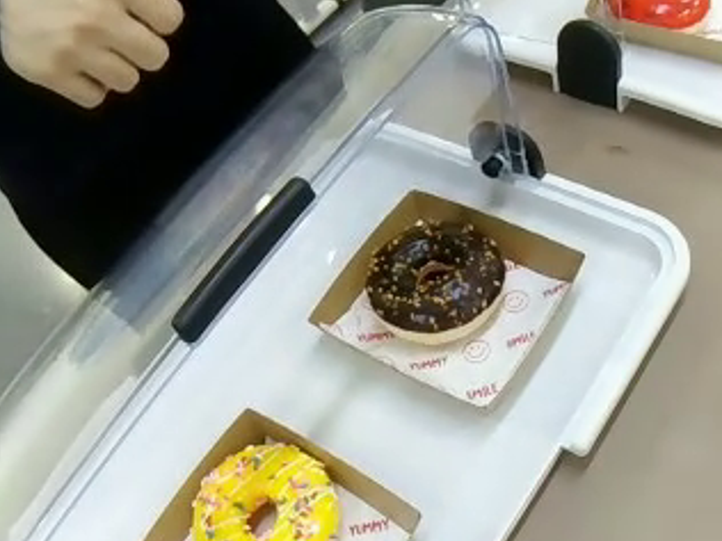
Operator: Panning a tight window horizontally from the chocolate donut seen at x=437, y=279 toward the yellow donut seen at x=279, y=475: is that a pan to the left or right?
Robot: left
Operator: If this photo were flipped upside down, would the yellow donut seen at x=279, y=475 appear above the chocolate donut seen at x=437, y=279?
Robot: yes
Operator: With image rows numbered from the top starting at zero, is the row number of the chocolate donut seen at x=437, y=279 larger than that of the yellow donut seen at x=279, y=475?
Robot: no
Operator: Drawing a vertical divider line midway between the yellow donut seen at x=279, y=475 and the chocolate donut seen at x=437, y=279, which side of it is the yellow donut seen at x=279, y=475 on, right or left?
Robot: left
